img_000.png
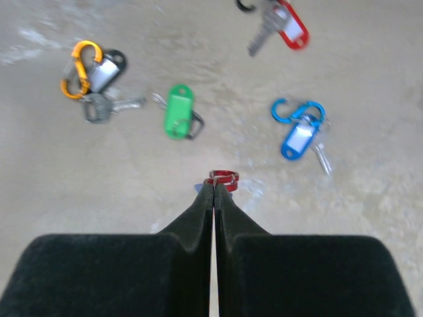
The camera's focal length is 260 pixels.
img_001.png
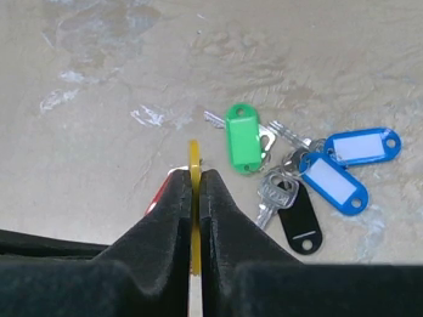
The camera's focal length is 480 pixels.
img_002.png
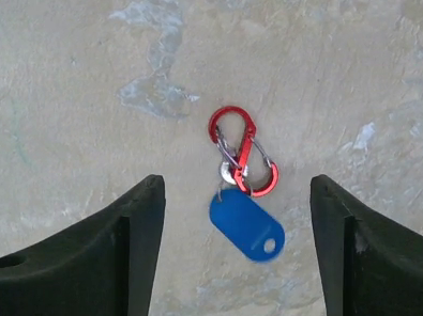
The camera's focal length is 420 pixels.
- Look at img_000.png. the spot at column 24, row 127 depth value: 22.1cm
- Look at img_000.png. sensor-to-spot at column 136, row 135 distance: 23.4cm
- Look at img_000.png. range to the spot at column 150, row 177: 23.9cm
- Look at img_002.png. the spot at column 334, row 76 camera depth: 21.0cm
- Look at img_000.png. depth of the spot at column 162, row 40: 22.8cm
